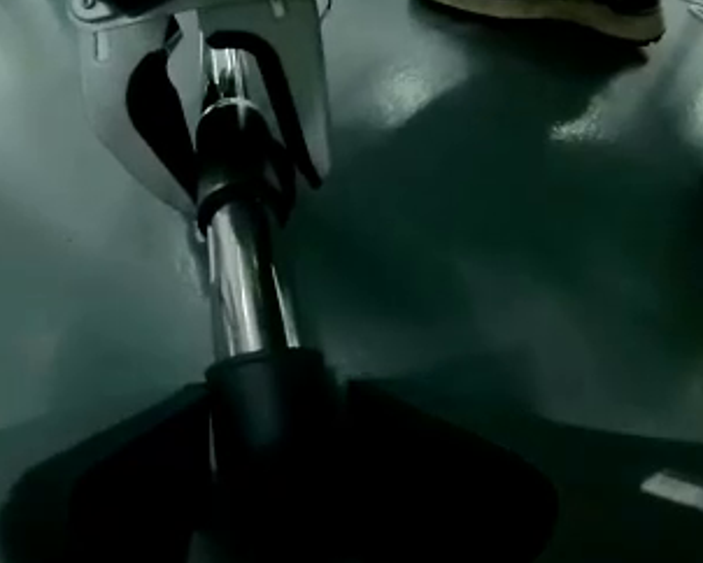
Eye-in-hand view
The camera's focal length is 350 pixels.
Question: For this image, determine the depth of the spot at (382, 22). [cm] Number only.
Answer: 31.1

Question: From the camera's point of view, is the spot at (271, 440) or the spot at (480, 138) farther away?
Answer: spot at (480, 138)

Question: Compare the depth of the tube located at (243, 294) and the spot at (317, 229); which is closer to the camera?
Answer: tube located at (243, 294)

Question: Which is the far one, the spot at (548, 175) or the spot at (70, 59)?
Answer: spot at (70, 59)

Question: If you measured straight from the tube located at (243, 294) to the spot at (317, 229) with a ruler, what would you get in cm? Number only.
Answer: 10.7

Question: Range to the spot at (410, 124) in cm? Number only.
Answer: 25.4

